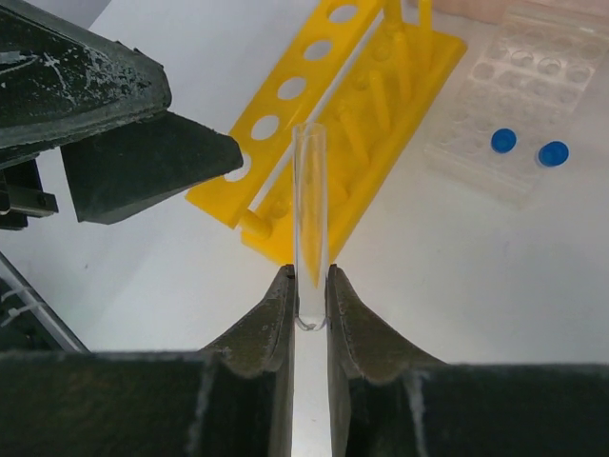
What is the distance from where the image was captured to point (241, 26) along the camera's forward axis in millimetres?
425

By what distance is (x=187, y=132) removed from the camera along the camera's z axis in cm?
18.2

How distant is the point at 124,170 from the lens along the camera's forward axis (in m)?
0.184

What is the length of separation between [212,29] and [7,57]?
0.369 meters

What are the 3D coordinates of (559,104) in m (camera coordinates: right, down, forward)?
(0.188, -0.091, 0.293)

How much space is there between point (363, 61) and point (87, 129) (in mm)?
286

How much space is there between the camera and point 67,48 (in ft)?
0.355

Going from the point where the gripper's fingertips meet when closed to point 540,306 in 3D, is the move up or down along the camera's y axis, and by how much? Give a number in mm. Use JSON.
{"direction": "down", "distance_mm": 34}

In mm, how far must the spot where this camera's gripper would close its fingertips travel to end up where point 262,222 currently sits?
162

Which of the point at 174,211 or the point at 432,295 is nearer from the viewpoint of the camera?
the point at 432,295

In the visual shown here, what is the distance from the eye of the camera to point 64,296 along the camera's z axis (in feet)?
1.269

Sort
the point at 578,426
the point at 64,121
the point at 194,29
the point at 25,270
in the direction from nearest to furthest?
the point at 578,426, the point at 64,121, the point at 25,270, the point at 194,29

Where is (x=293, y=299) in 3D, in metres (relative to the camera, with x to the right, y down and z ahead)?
(-0.003, 0.020, 0.114)

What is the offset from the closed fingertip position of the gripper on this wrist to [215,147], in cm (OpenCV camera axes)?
(-4.2, -5.3, 3.1)

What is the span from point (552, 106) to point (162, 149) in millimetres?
275

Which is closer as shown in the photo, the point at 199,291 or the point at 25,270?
the point at 199,291

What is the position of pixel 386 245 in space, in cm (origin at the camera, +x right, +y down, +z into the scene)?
(6.2, 1.2, 30.5)

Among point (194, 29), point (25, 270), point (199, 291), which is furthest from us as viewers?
point (194, 29)

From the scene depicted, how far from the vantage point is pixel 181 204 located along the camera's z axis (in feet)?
1.238

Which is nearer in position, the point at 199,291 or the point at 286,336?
the point at 286,336

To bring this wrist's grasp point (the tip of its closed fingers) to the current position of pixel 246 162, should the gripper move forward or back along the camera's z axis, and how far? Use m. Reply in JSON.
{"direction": "forward", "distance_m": 0.115}

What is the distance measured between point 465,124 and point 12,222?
28.7 centimetres

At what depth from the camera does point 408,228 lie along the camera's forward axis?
0.304 meters

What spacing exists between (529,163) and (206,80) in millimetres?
308

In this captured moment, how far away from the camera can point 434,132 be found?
1.055 ft

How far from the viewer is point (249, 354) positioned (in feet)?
0.247

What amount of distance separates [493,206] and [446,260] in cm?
5.2
